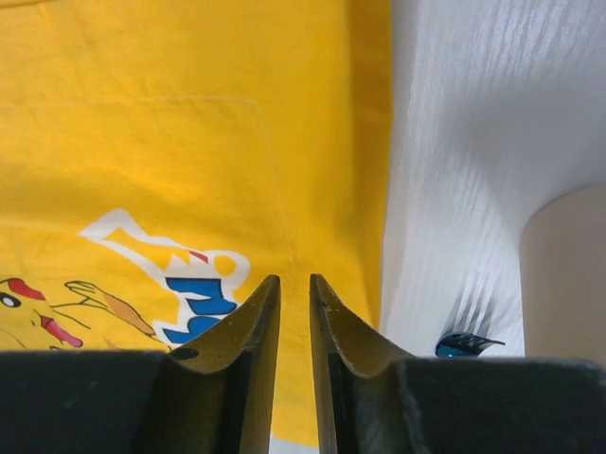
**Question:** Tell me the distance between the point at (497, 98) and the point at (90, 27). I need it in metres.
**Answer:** Approximately 0.163 m.

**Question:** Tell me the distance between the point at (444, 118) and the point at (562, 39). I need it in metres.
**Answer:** Approximately 0.041 m.

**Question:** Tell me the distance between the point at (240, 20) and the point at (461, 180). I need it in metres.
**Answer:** Approximately 0.106 m.

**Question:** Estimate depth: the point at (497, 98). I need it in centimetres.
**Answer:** Close to 13.0 cm.

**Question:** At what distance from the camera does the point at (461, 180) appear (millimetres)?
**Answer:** Around 152 mm.

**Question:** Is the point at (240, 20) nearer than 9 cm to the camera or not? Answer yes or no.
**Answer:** No

